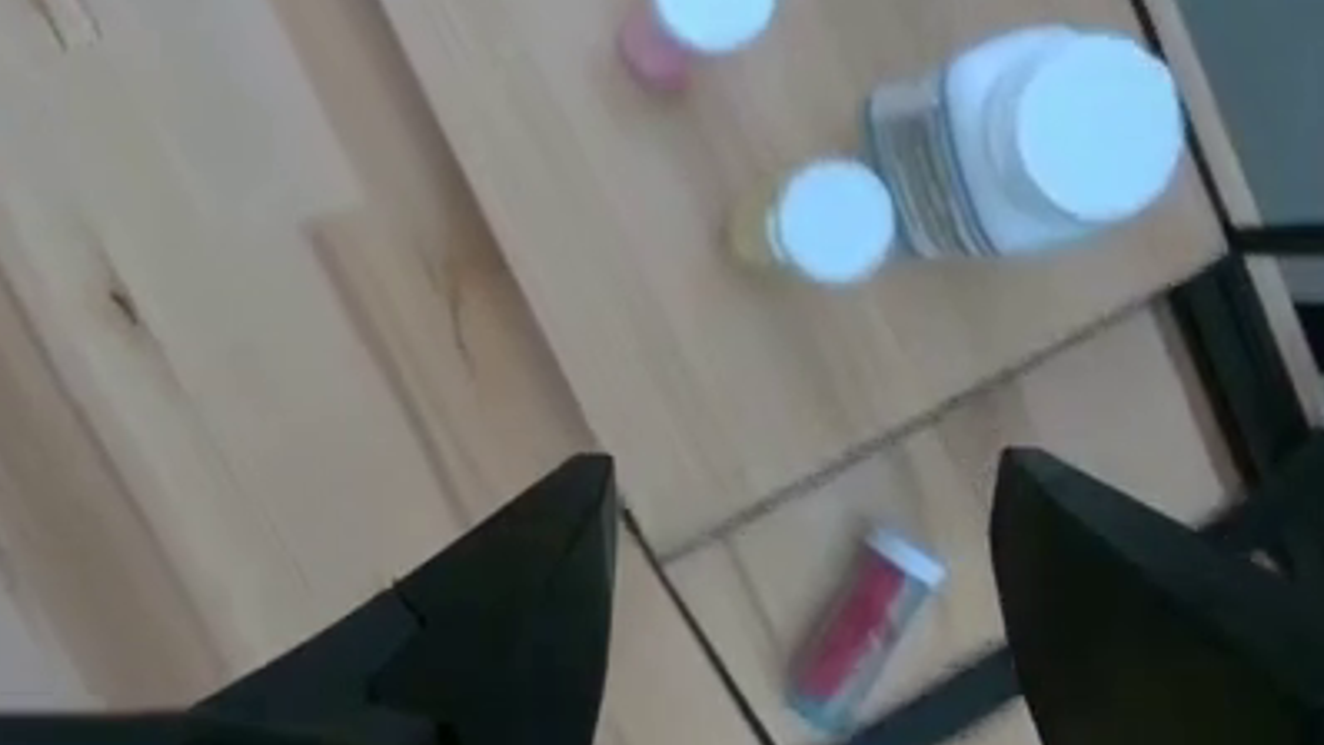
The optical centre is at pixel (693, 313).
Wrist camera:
With axes x right, y up, z backward, give the vector in cm that goes from the camera to the wide white bottle.
(6.6, 3.4, -22.2)
